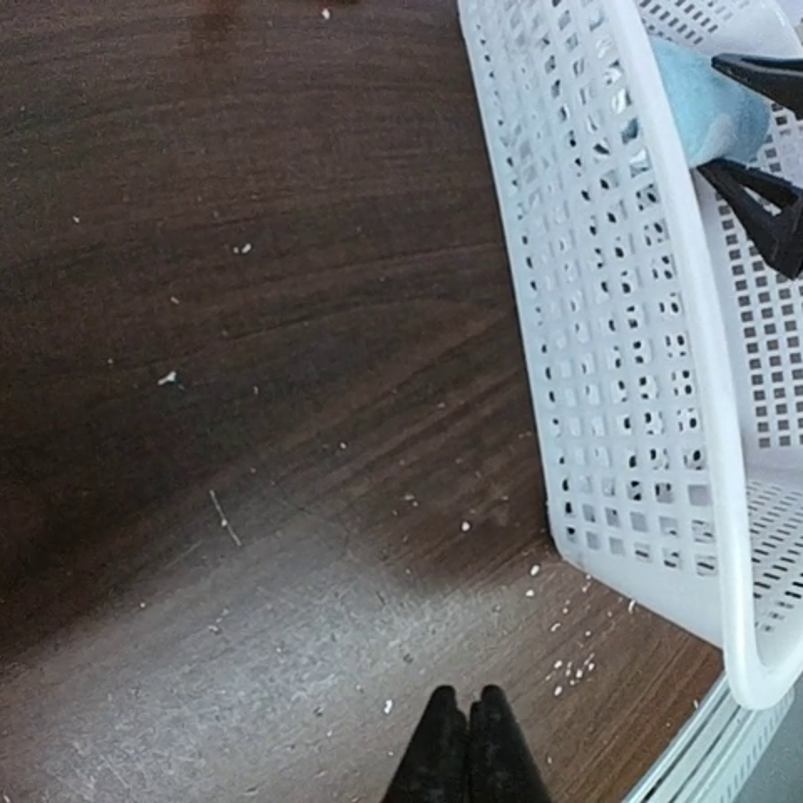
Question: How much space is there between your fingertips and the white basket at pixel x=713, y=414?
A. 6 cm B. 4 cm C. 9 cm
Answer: C

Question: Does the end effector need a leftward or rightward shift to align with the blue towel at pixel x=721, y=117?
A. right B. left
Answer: A

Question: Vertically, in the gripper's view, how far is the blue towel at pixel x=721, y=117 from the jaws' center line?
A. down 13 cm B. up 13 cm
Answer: B

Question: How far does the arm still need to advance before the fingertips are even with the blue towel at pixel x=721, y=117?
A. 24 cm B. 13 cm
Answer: A

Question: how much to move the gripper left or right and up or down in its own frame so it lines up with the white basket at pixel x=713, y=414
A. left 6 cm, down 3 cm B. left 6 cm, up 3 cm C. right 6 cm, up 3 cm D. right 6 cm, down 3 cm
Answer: C

